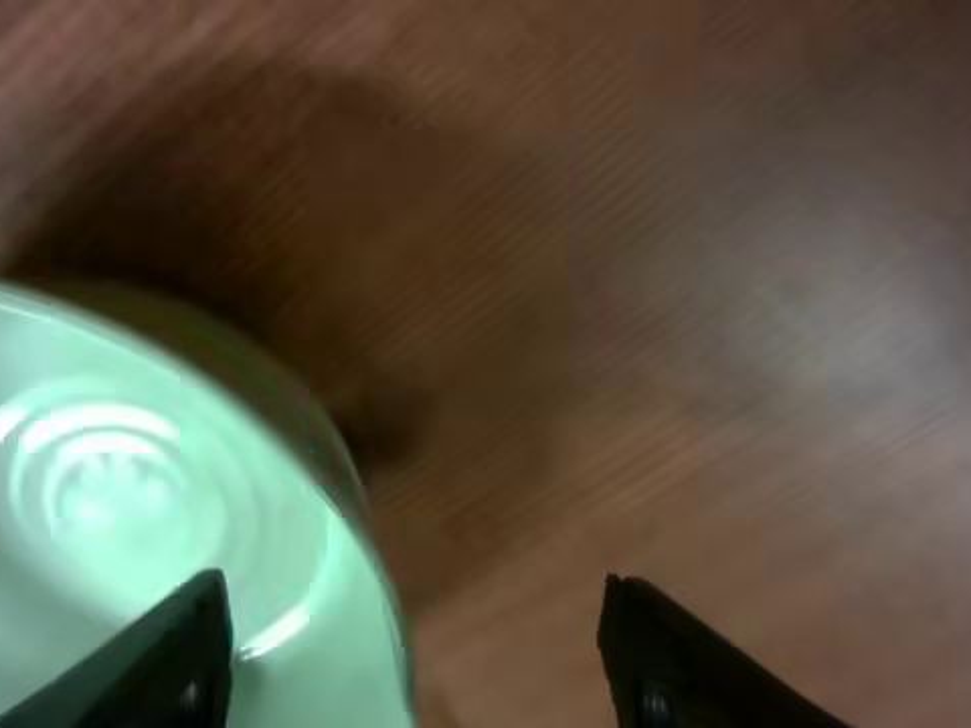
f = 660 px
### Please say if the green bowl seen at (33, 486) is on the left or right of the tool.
left

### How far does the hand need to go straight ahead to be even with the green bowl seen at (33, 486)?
3.7 centimetres

